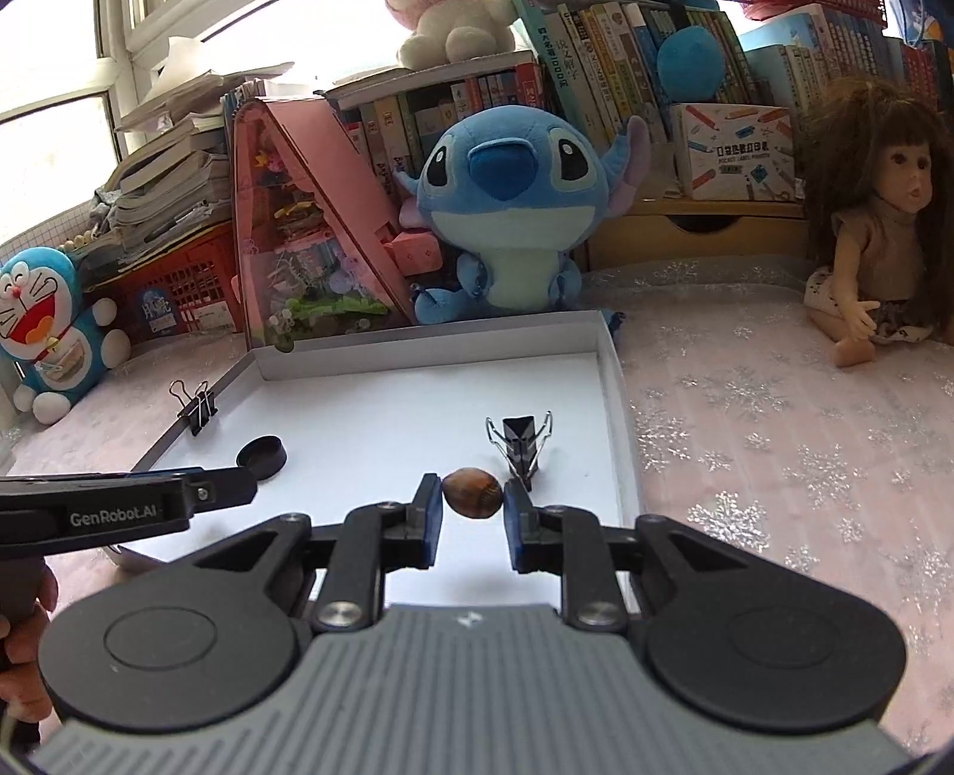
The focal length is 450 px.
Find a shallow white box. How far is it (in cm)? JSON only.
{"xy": [365, 412], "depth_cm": 30.3}
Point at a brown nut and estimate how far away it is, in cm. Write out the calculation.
Pixel: (471, 490)
Opposite edges: (472, 468), (472, 518)
Apparent size = 518 - 468 = 50 px
Real size ≈ 1.7 cm
Depth = focal length * real size / apparent size = 450 * 1.7 / 50 = 15.3 cm
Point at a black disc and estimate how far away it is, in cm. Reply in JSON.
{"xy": [263, 456], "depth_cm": 26.1}
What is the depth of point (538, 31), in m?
0.334
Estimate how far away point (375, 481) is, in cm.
24.2
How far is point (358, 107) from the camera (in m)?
0.391
